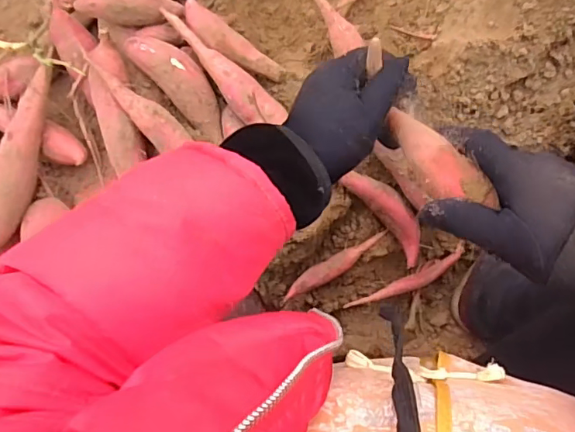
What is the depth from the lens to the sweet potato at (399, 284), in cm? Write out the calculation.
Opposite edges: (345, 308), (464, 243)
Actual span parallel to the image plane ≈ 17.4 cm
Apparent span = √((464 - 345)² + (308 - 243)²) = 136 px
Focal length ≈ 490 px
Depth = focal length · actual span / apparent span = 490 · 17.4 / 136 = 62.7 cm
